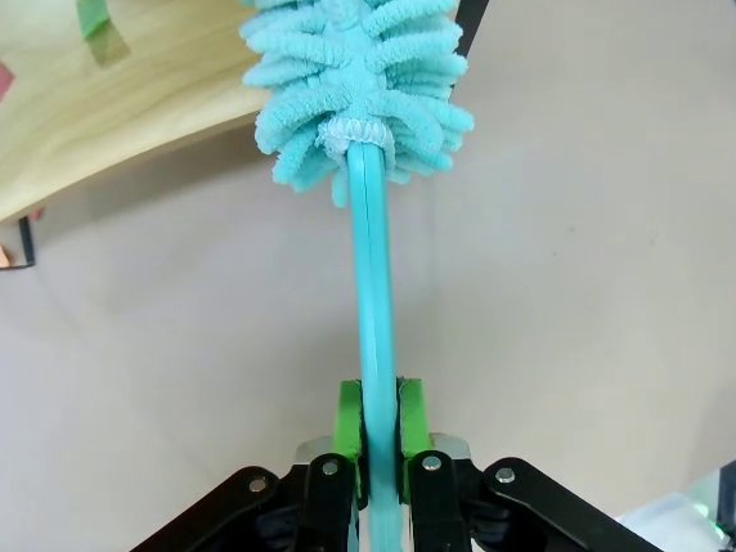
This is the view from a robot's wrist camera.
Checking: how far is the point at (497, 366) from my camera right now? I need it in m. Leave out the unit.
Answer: 0.375
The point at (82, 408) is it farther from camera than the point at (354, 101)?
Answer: Yes.
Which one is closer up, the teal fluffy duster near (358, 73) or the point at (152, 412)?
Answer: teal fluffy duster near (358, 73)
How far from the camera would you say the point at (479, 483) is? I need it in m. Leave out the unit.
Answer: 0.102
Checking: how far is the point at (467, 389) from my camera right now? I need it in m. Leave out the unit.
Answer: 0.377
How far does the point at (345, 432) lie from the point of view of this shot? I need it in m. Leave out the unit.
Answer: 0.120
